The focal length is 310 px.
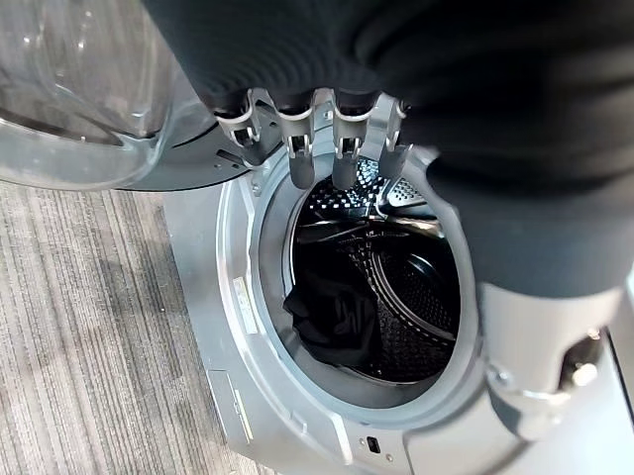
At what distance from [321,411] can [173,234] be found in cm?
39.7

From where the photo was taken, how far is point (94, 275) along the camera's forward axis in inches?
20.11

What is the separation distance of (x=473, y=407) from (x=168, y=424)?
1.673 feet

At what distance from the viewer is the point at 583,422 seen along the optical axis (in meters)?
0.199

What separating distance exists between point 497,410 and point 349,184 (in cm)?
12.8

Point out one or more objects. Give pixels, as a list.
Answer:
- drum (396, 298)
- dark garment (332, 317)

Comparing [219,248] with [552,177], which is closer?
[552,177]

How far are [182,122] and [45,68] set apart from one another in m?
0.095

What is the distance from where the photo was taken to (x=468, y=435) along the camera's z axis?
255 millimetres

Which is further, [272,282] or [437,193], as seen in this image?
[272,282]

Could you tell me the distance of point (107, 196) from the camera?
0.546m

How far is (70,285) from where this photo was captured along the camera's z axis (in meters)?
0.491

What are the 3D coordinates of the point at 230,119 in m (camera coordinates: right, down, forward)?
(-0.032, -0.047, 0.107)

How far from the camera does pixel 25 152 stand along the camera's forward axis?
0.259 m

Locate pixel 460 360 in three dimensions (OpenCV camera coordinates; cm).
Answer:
(11.3, 8.8, 25.5)

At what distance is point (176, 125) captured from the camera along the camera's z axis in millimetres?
271

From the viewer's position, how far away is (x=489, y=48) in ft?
0.144

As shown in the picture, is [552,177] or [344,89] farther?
[344,89]
